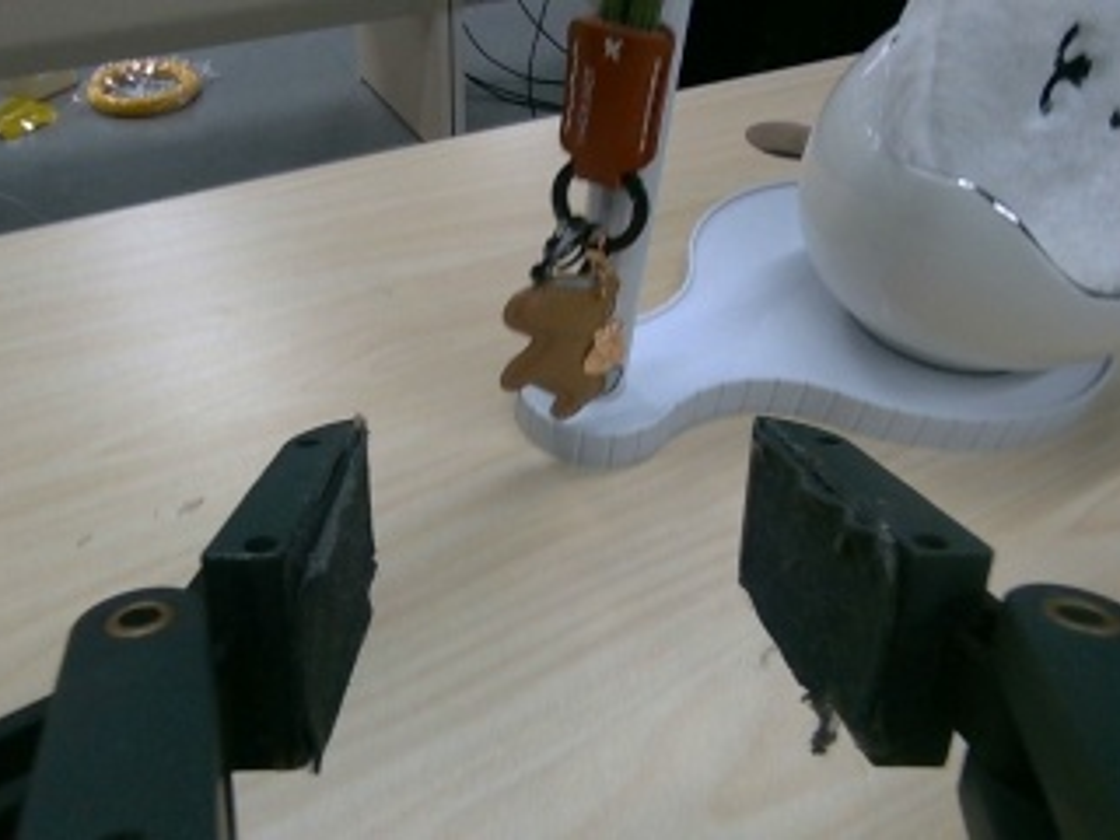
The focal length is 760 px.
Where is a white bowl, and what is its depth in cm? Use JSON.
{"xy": [936, 267], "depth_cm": 23.1}
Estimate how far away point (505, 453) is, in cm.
26.3
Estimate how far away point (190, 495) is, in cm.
24.5
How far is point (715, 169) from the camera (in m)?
0.41
